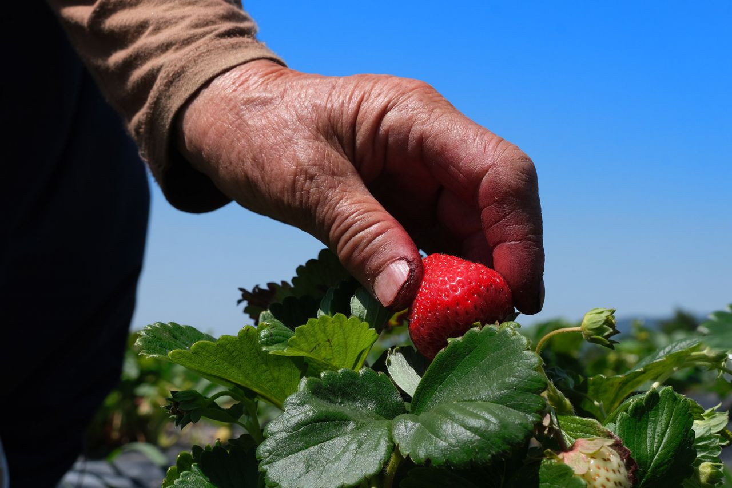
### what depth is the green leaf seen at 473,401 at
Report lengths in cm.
Approx. 33.4 cm

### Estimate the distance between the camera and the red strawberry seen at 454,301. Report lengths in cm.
Approx. 40.1 cm

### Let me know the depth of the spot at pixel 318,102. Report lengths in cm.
Approx. 52.2 cm

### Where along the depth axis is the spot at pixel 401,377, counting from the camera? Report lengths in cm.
Approx. 37.6 cm

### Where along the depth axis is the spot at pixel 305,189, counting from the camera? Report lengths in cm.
Approx. 51.2 cm

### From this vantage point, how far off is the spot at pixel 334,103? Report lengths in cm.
Approx. 51.8 cm

